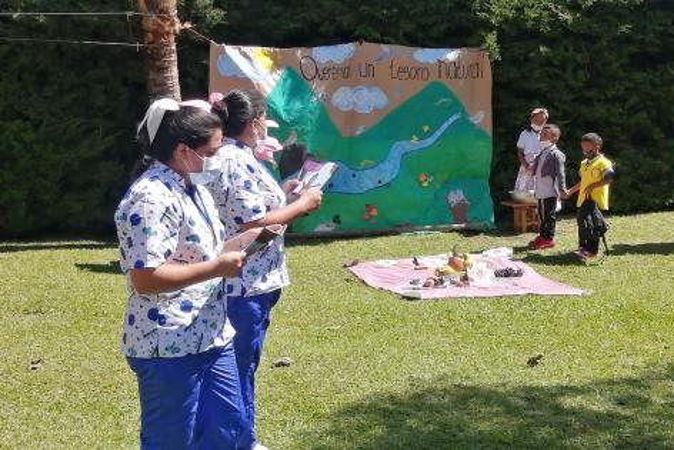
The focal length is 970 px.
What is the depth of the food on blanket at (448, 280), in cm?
939.1
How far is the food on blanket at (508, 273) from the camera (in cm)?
969.5
